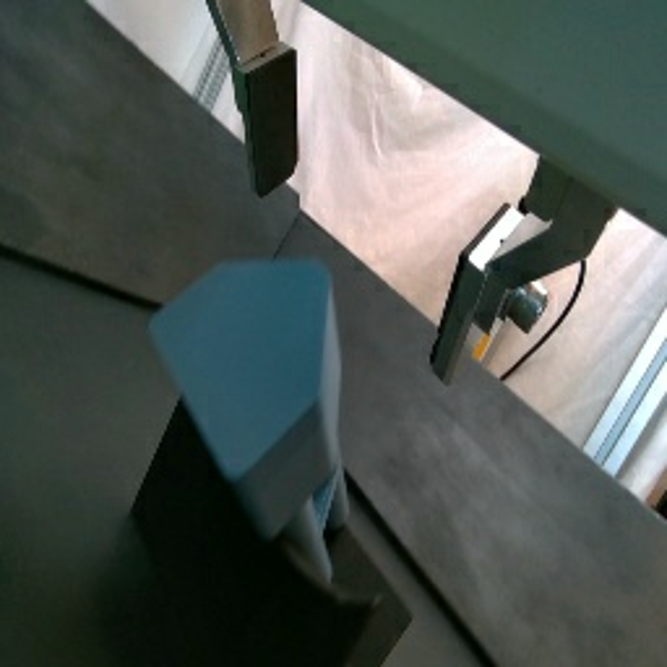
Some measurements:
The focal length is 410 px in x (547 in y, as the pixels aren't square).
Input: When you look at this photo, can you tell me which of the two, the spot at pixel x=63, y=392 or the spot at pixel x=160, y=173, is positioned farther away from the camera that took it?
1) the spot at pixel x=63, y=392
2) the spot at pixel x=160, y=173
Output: 2)
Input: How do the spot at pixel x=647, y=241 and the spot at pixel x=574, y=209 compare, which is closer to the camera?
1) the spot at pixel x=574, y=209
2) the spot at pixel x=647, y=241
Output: 1)
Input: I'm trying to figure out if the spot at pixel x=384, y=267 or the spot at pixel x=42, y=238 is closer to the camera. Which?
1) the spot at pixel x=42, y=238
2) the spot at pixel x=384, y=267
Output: 1)
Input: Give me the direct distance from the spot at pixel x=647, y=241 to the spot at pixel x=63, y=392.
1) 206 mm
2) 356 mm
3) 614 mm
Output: 3)
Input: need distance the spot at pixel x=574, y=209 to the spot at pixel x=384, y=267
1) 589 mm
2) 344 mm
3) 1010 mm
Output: 1)
